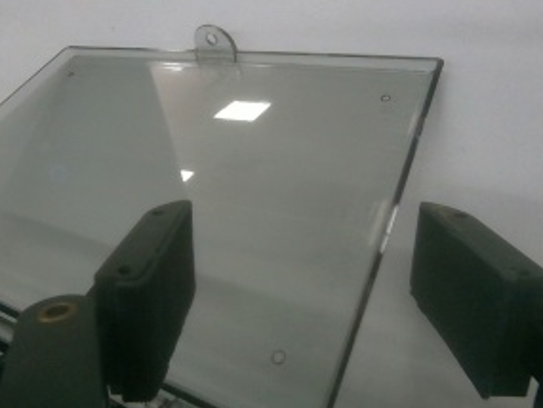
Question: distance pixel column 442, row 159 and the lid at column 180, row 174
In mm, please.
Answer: approximately 96mm

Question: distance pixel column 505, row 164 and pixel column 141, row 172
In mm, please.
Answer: approximately 132mm

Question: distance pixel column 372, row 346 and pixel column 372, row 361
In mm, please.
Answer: approximately 4mm

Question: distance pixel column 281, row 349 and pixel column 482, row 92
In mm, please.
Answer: approximately 104mm

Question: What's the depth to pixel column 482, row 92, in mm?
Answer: approximately 135mm

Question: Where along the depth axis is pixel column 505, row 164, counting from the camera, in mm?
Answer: approximately 124mm

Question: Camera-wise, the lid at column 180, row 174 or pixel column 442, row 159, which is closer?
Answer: pixel column 442, row 159

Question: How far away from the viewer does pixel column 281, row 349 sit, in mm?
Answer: approximately 125mm

